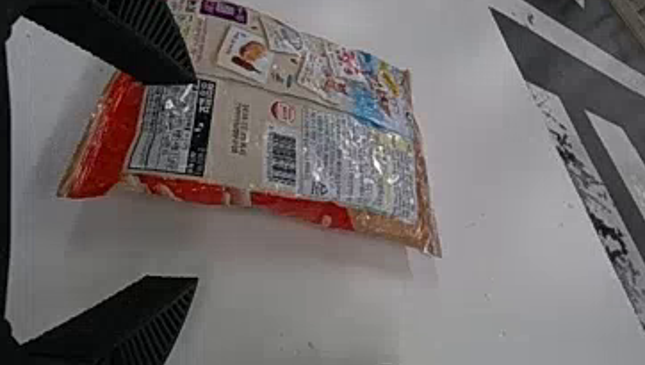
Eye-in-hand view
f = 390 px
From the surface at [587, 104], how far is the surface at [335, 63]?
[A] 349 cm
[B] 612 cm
A
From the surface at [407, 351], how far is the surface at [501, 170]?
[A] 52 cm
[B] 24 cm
B
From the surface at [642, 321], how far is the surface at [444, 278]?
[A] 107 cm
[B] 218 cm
B
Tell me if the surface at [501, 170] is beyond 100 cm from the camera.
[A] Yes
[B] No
B
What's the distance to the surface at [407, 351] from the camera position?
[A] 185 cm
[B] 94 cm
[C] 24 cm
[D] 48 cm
C
